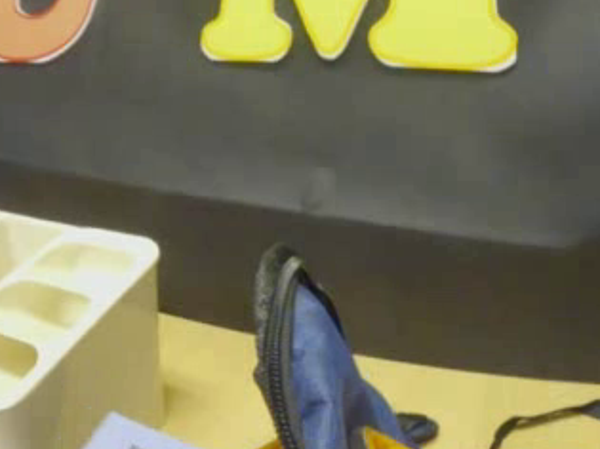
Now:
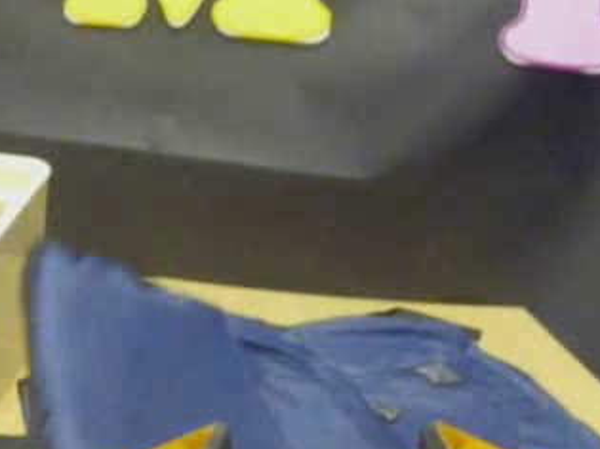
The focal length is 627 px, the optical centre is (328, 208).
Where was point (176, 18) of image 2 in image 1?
[327, 48]
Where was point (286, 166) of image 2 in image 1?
[476, 227]
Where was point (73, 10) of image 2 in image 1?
[211, 45]
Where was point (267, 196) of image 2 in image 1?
[454, 264]
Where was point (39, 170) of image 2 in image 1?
[145, 252]
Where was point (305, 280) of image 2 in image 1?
[494, 362]
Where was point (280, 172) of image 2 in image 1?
[469, 234]
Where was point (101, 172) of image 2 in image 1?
[258, 236]
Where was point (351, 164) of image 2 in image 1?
[547, 228]
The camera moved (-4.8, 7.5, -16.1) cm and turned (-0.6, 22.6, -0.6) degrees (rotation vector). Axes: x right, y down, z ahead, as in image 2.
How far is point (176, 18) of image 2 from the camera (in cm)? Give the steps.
In image 1: (327, 48)
Lens distortion: too large to triangulate
Estimated depth ≈ 76.2 cm
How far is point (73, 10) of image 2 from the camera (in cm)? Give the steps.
In image 1: (211, 45)
Lens distortion: too large to triangulate
Estimated depth ≈ 75.8 cm
